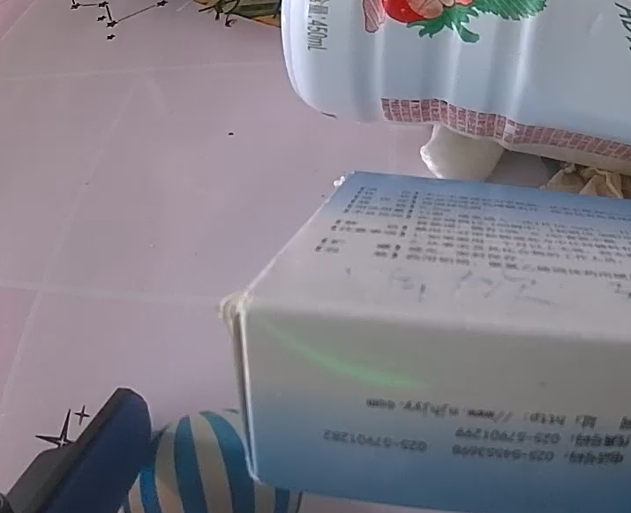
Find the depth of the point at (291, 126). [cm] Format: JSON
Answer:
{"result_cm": 17.1}
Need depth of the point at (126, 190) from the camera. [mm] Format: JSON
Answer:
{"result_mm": 163}
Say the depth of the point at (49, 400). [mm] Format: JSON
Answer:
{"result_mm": 127}
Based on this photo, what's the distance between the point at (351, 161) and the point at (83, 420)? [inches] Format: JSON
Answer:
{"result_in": 4.1}
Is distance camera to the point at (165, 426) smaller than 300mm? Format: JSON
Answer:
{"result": true}
